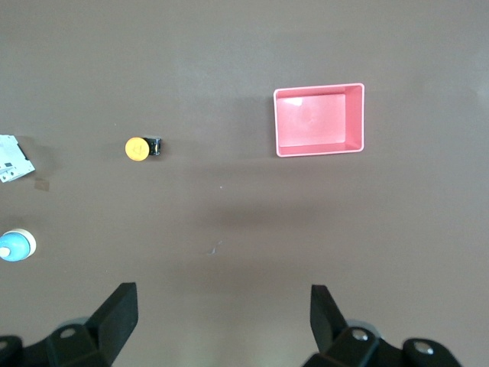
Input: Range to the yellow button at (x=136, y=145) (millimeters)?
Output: 481 mm.
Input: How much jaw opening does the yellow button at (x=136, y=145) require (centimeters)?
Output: 3.9 cm or so.
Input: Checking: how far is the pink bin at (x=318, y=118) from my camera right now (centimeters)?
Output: Roughly 54.3 cm.
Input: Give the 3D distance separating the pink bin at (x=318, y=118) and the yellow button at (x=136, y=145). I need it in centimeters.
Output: About 32.3 cm, straight-line.
